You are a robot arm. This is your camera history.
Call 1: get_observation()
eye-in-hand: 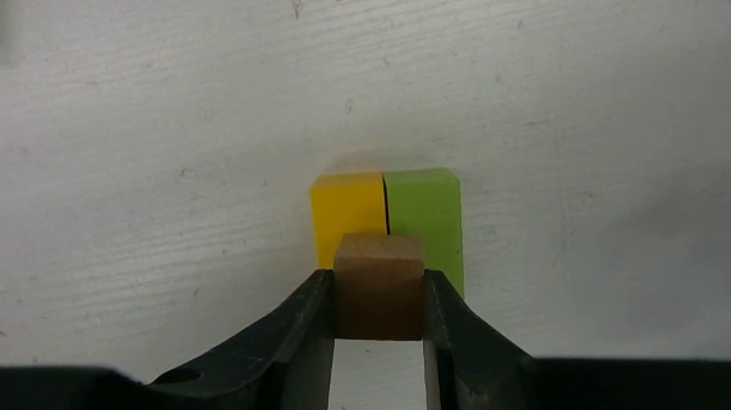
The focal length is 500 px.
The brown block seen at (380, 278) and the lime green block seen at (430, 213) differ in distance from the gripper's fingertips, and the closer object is the brown block.
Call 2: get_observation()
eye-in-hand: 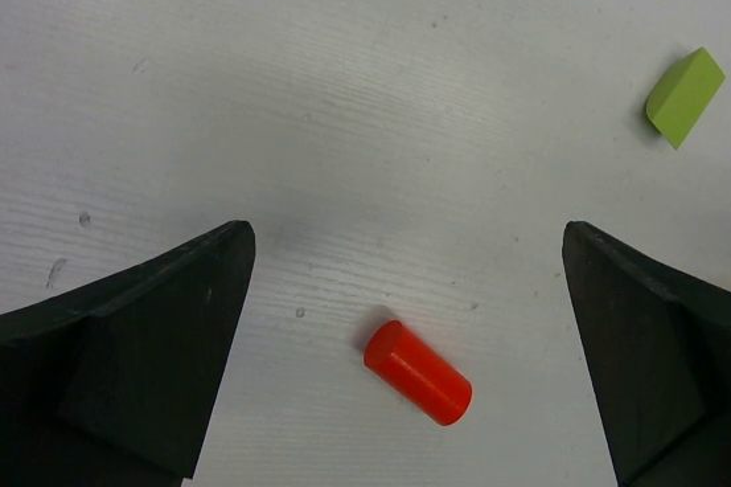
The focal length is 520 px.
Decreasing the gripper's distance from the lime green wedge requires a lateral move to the right.
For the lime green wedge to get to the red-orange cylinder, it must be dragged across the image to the left.
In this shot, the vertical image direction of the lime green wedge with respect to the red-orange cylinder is up.
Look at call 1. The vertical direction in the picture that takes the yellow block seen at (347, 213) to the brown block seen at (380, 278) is down.
